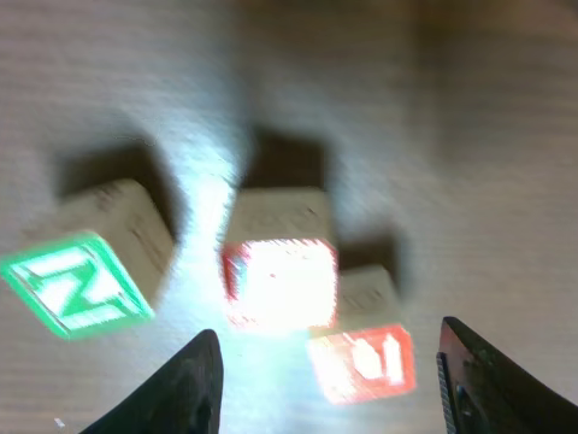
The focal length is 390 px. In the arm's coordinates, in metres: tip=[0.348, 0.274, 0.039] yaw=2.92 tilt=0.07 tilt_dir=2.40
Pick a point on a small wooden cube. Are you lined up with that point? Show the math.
Small wooden cube: at (87, 269)
Spot straight below the gripper: (316, 315)
Gap right in the image ≈ -0.058 m
Gap up in the image ≈ 0.018 m
Image right, in the arm's axes = (cos(yaw), sin(yaw)) = (cos(2.92), sin(2.92)) = (-0.976, 0.220)
Image up, in the arm's axes = (-sin(yaw), cos(yaw)) = (-0.220, -0.976)
Move = gap right × image right + gap up × image up = -0.058 × (-0.976, 0.220) + 0.018 × (-0.220, -0.976) = (0.053, -0.030) m
Goal = tip + move = (0.348, 0.274) + (0.053, -0.030) = (0.401, 0.244) m
Length of the move = √(0.053² + (-0.030)²) = 0.061 m
Lined up (within 0.02 m)? 0.061 ≥ 0.02, so no
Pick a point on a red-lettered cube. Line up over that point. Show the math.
Red-lettered cube: at (360, 351)
Spot straight below the gripper: (316, 315)
Gap right in the image ≈ 0.013 m
Gap up in the image ≈ -0.018 m
Image right, in the arm's axes = (cos(yaw), sin(yaw)) = (cos(2.92), sin(2.92)) = (-0.976, 0.220)
Image up, in the arm's axes = (-sin(yaw), cos(yaw)) = (-0.220, -0.976)
Move = gap right × image right + gap up × image up = 0.013 × (-0.976, 0.220) + (-0.018) × (-0.220, -0.976) = (-0.009, 0.020) m
Goal = tip + move = (0.348, 0.274) + (-0.009, 0.020) = (0.339, 0.294) m
Length of the move = √((-0.009)² + 0.020²) = 0.022 m
Lined up before moving (within 0.02 m)? 0.022 ≥ 0.02, so no
